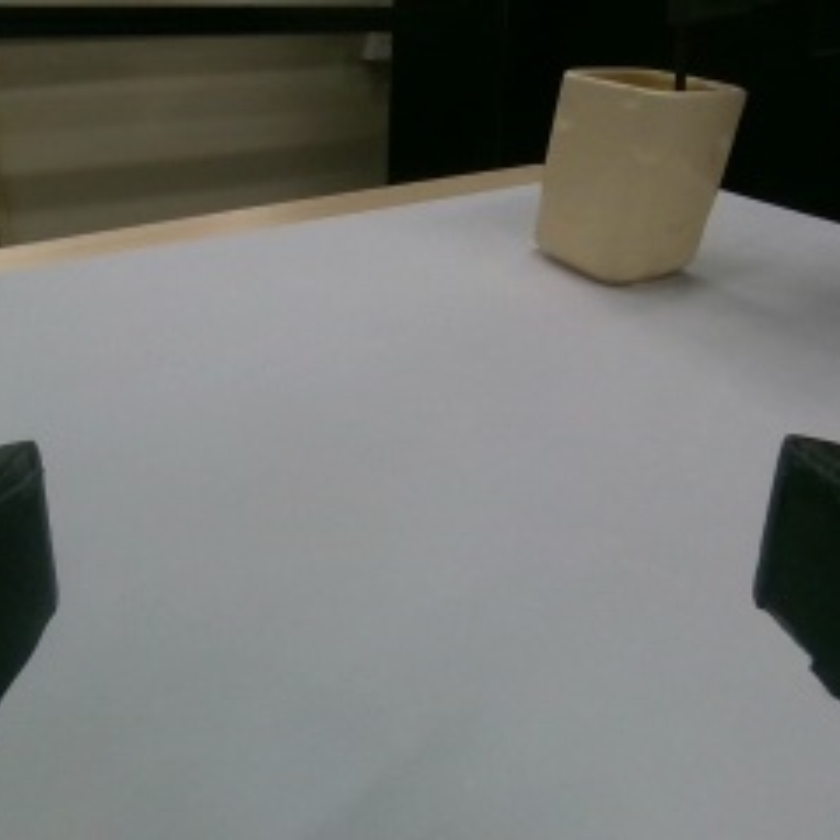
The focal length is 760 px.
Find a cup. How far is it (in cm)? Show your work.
Position in the image: (642, 169)
Edges: (548, 157), (716, 194)
Apparent size = √((716 - 548)² + (194 - 157)²) = 172 px
True size ≈ 9.8 cm
Depth = focal length · true size / apparent size = 760 · 9.8 / 172 = 43.3 cm
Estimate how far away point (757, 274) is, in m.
0.482
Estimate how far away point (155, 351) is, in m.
0.349
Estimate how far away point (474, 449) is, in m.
0.297
